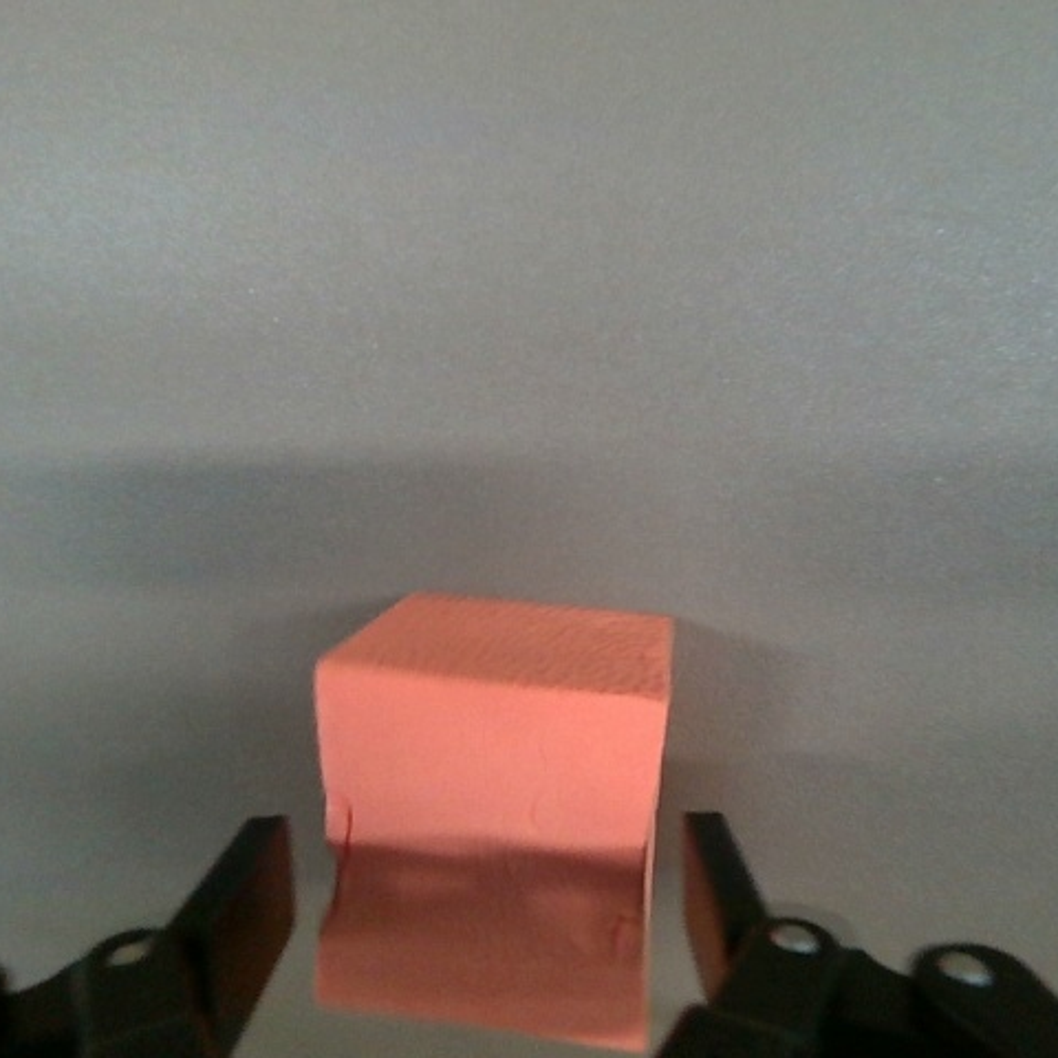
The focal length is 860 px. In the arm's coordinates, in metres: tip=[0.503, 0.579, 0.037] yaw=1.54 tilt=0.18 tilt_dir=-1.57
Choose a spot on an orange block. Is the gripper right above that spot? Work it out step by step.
Orange block: pixel (497, 737)
Going straight down, the gripper lands at: (487, 842)
Error right in the picture ≈ 0.007 m
Error up in the picture ≈ 0.028 m
Picture right, in the arm's axes = (cos(yaw), sin(yaw)) = (cos(1.54), sin(1.54)) = (0.031, 1.000)
Picture up, in the arm's axes = (-sin(yaw), cos(yaw)) = (-1.000, 0.031)
Move = error right × picture right + error up × picture up = 0.007 × (0.031, 1.000) + 0.028 × (-1.000, 0.031) = (-0.028, 0.008) m
Target = tip + move = (0.503, 0.579) + (-0.028, 0.008) = (0.475, 0.587) m
Distance to move = √((-0.028)² + 0.008²) = 0.029 m
Lined up (within 0.02 m)? 0.029 ≥ 0.02, so no
